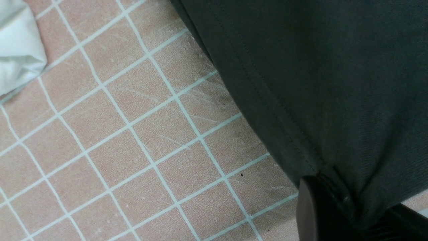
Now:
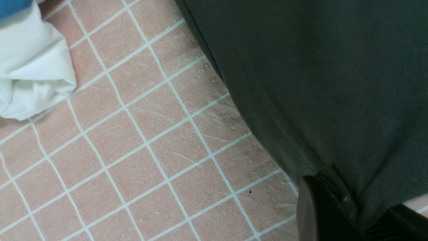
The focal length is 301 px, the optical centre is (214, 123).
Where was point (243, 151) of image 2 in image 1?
[234, 132]
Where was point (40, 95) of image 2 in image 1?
[6, 73]
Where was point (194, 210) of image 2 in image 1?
[183, 194]
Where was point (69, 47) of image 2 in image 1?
[35, 17]
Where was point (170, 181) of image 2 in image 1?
[156, 165]
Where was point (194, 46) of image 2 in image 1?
[178, 15]
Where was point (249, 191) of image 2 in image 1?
[241, 174]
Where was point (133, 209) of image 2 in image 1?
[118, 195]
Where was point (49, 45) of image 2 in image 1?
[12, 16]
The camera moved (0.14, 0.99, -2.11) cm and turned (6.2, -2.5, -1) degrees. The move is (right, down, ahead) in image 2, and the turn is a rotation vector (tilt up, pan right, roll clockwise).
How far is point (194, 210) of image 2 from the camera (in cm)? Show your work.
Match in image 1: (183, 194)
Lens distortion: small
Corrected for the turn = (183, 194) rotated by (-6.2, 2.5, 1) degrees = (194, 229)
Disparity in y = 229 - 210 = 19 px
Pixels from centre = 229 - 123 = 106 px
Depth = (focal length * move down - pixels from centre * move ahead) / disparity = (301 * 0.99 - 106 * (-2.11)) / 19 = (297.99 - (-223.66)) / 19 = 521.65 / 19 = 27.5 cm
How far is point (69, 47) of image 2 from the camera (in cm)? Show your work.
Match in image 1: (35, 17)
Lens distortion: small
Corrected for the turn = (35, 17) rotated by (-6.2, 2.5, 1) degrees = (59, 52)
Disparity in x = 59 - 69 = -10 px
Pixels from centre = 59 - 214 = -155 px
Depth = (focal length * move right - pixels from centre * move ahead) / disparity = (301 * 0.14 - (-155) * (-2.11)) / (-10) = (42.14 - 327.05) / (-10) = -284.91 / (-10) = 28.5 cm
